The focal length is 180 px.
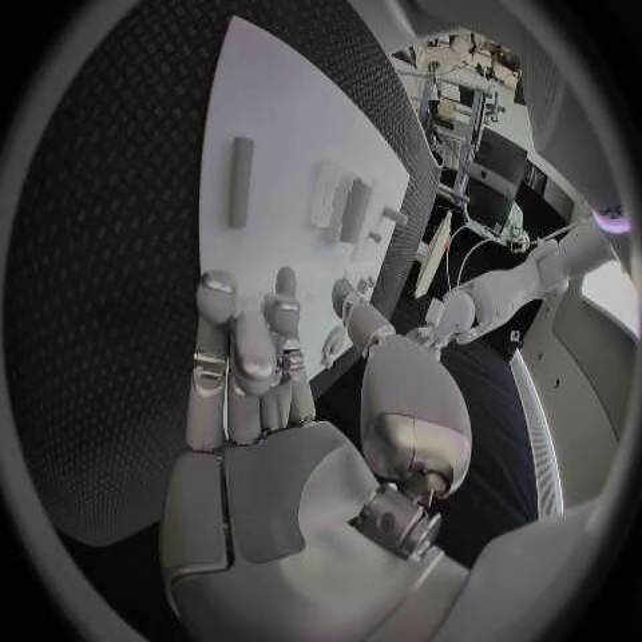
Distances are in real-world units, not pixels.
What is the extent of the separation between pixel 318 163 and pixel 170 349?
0.655 feet

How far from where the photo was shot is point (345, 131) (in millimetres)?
153

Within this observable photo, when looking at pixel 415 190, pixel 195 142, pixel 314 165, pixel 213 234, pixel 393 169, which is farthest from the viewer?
pixel 415 190

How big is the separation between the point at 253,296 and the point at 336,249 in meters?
0.128

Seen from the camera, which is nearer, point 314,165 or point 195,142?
point 195,142

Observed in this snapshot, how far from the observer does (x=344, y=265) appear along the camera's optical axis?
10.81 inches

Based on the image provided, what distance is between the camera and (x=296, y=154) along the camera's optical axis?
0.433 ft

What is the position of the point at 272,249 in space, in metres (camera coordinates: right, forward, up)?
(-0.043, 0.164, 0.054)

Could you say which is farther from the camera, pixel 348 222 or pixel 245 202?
pixel 348 222

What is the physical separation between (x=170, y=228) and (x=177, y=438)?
20.3cm

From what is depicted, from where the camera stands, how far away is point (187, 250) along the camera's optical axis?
0.109 metres

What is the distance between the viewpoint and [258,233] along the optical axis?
0.477ft

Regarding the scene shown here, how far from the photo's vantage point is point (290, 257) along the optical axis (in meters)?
0.187

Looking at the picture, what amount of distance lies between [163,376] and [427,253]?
142.2 centimetres

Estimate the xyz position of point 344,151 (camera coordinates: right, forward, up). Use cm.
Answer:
(3.1, 16.7, 15.2)

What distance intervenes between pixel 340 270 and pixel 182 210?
220 mm

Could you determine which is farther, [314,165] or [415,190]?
[415,190]

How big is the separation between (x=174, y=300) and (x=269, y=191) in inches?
4.17

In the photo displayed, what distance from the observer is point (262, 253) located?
15.8 cm

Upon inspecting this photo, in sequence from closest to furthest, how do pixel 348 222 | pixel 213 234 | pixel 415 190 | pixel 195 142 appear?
pixel 195 142
pixel 213 234
pixel 348 222
pixel 415 190

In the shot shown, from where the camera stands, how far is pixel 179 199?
0.089 metres

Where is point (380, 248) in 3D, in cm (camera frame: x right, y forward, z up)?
(13.5, 35.2, 12.1)

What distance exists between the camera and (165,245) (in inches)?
3.71
